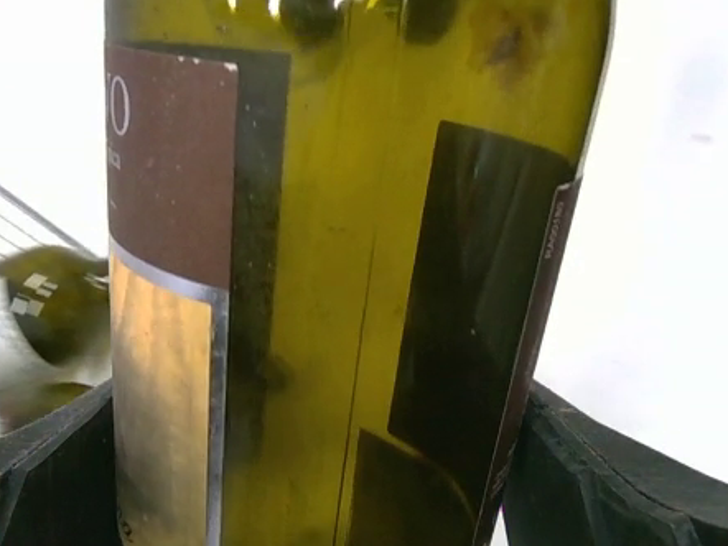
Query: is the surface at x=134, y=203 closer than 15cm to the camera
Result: yes
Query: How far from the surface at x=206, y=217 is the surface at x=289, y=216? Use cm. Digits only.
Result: 1.0
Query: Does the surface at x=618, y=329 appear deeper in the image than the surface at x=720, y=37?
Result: no
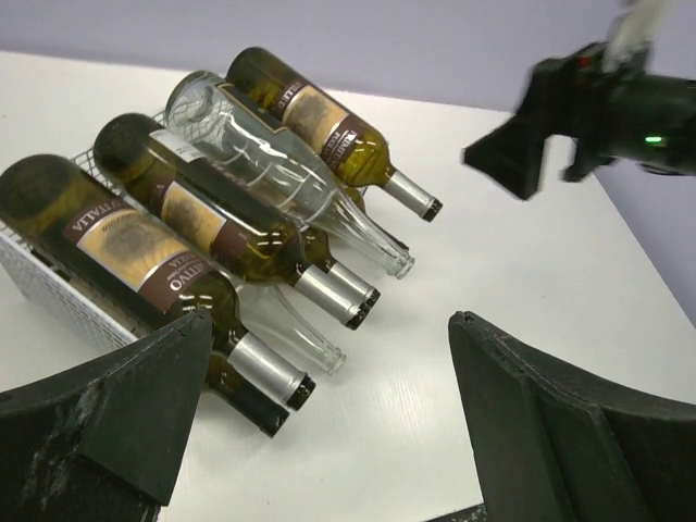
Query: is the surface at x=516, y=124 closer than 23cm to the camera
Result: no
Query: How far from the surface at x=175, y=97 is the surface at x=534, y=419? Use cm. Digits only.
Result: 45.0
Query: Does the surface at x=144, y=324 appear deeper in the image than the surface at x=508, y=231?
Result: no
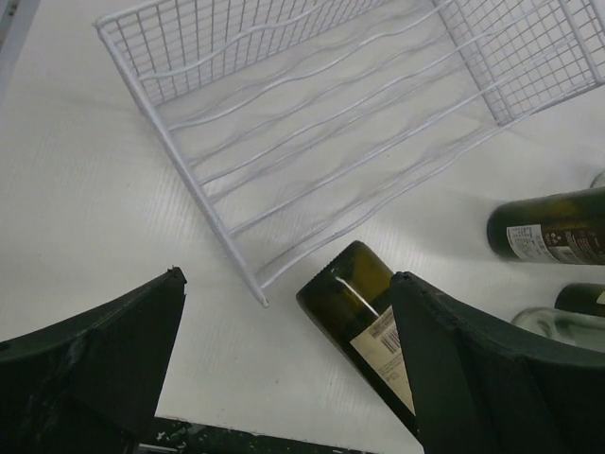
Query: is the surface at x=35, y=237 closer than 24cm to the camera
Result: no
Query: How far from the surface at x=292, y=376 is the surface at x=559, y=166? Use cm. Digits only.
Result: 43.1
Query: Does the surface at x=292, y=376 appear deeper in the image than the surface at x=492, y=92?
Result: no
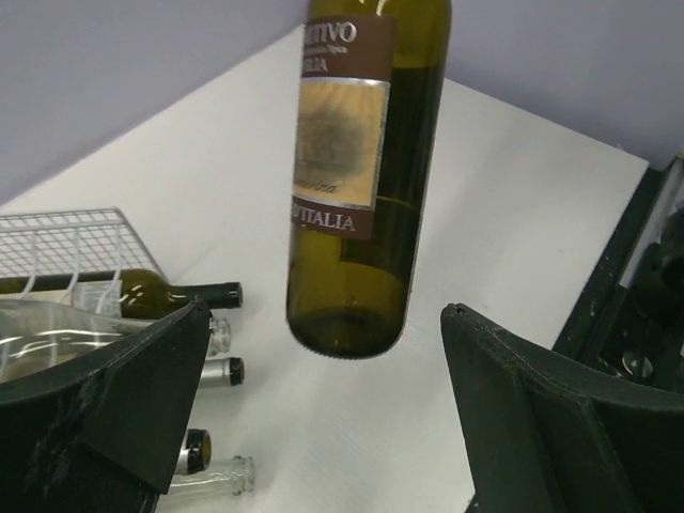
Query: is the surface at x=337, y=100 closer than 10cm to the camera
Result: no
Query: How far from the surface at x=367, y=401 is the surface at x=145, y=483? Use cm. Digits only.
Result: 35.6
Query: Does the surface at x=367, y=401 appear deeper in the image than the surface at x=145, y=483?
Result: yes
